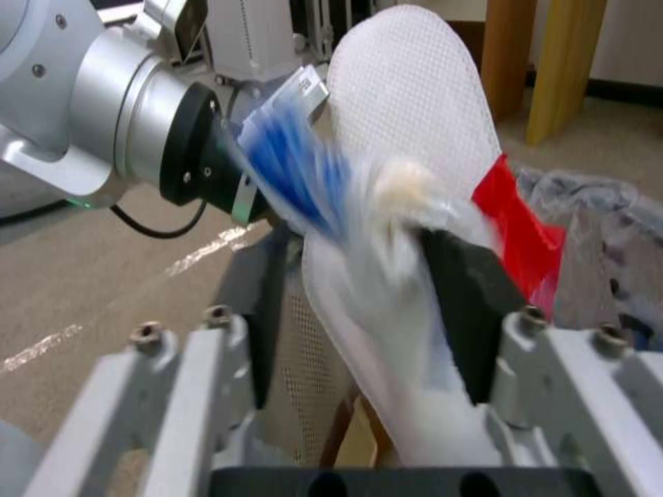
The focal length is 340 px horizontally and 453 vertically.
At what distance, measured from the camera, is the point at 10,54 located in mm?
181

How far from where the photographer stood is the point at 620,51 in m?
1.230

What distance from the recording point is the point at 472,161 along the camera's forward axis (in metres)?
0.234

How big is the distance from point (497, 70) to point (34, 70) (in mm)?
1283

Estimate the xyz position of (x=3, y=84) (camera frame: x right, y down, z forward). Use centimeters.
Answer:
(-17.9, -6.8, 18.2)

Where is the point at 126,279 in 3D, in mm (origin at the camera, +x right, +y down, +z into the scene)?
(-524, 54, 849)

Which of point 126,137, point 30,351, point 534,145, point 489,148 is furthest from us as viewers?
point 534,145

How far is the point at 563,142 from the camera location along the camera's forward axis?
1.089m

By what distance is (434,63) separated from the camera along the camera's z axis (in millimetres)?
252

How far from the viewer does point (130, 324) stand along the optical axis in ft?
2.415

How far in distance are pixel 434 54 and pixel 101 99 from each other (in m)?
0.225

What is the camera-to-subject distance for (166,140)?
0.211 metres

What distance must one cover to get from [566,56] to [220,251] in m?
1.150

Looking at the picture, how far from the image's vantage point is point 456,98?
0.246 metres

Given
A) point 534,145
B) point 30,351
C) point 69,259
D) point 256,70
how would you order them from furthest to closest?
1. point 256,70
2. point 534,145
3. point 69,259
4. point 30,351

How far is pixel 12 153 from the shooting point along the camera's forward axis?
19.4cm

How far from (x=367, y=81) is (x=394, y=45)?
3.0 centimetres

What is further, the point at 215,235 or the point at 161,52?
the point at 215,235

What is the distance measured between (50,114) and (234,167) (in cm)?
10.5

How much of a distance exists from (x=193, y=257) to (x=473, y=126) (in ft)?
2.670

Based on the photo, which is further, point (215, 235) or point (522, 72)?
point (522, 72)

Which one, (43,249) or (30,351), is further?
(43,249)

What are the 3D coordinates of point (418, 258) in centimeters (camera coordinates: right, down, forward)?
(3.4, 0.2, 13.3)
